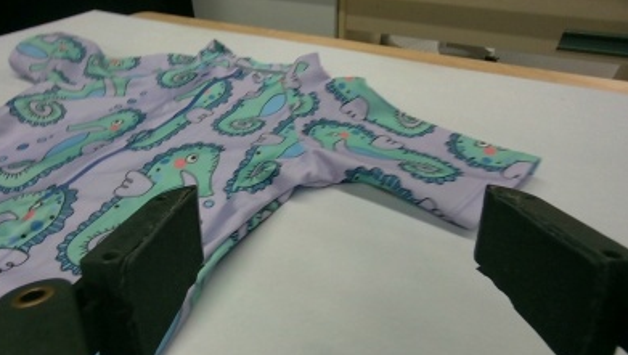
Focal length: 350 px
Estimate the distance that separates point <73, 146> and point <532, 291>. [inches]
It's about 12.1 in.
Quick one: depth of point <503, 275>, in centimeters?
Depth: 8.8 cm.
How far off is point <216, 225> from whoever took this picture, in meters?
Point <216, 225> sits about 0.196 m away.
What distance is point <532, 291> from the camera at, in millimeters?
Approximately 79 mm.
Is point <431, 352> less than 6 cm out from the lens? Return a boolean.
False
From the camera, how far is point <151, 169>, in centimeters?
About 24.1 cm from the camera.
